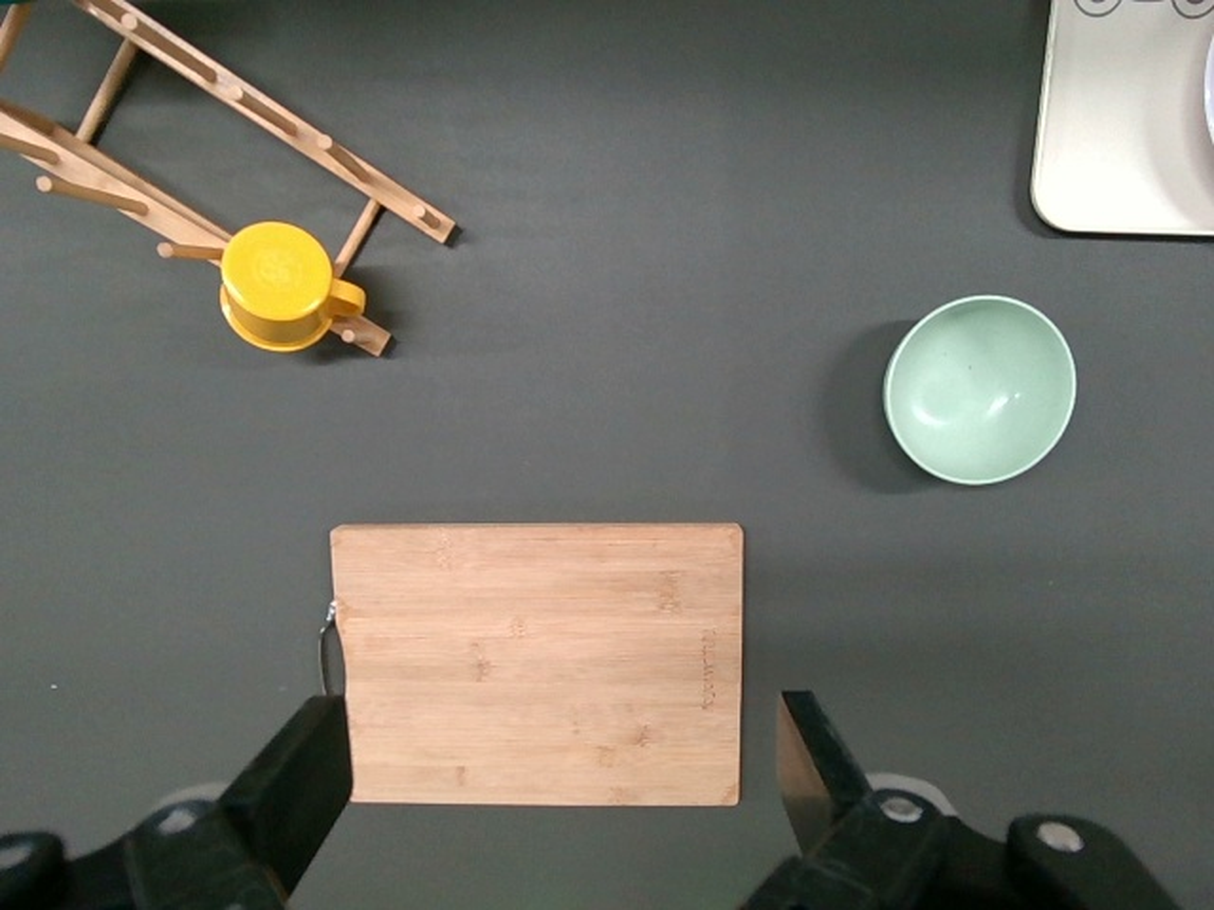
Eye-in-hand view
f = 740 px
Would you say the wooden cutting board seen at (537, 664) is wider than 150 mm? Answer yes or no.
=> yes
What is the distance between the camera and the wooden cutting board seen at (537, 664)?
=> 60.5 cm
